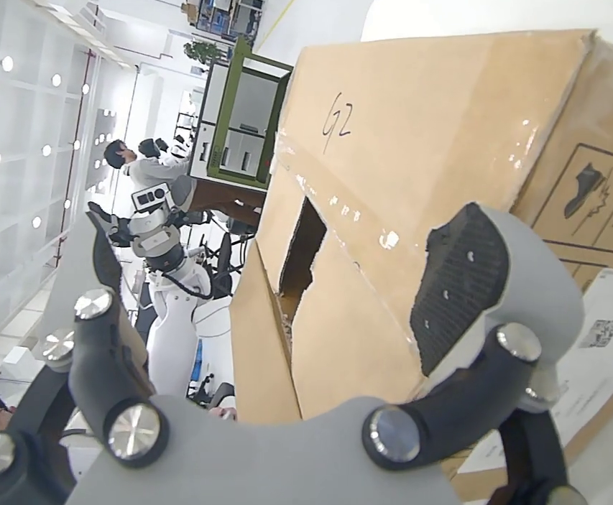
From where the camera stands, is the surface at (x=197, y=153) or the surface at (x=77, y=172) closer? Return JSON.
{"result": "surface at (x=197, y=153)"}
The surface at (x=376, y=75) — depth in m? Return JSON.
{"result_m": 0.198}
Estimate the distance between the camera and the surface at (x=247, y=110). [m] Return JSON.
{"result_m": 1.758}
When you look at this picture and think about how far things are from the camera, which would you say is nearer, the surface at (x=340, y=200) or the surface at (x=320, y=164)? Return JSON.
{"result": "surface at (x=340, y=200)"}
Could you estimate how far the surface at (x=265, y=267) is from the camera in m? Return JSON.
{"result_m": 0.375}
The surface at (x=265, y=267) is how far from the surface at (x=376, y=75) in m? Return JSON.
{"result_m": 0.234}
